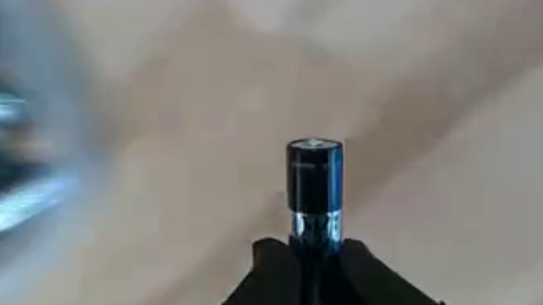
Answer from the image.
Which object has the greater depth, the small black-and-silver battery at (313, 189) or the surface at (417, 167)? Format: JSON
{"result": "surface at (417, 167)"}
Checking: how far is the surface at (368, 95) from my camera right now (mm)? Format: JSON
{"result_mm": 179}
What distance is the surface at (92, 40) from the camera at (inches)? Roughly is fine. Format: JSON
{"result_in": 7}
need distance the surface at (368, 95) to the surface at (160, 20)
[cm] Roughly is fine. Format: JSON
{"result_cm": 7}
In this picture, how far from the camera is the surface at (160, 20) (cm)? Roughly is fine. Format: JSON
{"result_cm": 18}
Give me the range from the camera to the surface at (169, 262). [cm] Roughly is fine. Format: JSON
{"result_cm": 19}
